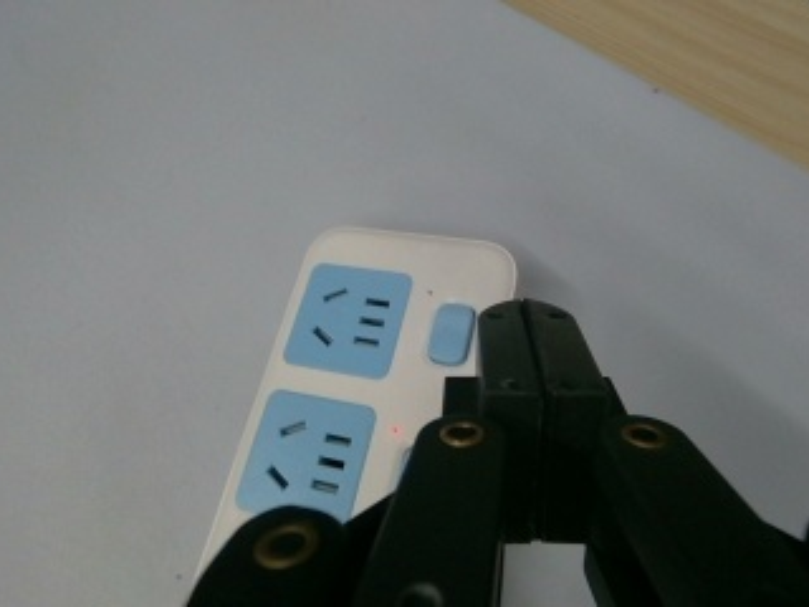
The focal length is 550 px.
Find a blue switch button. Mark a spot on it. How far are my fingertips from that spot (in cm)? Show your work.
Where the fingertips would meet: at (507, 345), depth: about 11.2 cm
Blue switch button: at (456, 317), depth: about 16.1 cm
Ahead = object depth - fingertip depth = 16.1 - 11.2 = 4.9 cm
Right of the fingertips: about -1.1 cm
Down from the fingertips: about -0.5 cm
Straight-line distance = sqrt(ahead^2 + right^2 + down^2) = sqrt(4.9^2 + (-1.1)^2 + (-0.5)^2) = 5.0 cm
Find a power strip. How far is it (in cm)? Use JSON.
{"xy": [393, 294], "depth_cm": 16.6}
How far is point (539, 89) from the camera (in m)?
0.22
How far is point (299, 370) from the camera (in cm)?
16.0
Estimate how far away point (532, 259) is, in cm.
19.7
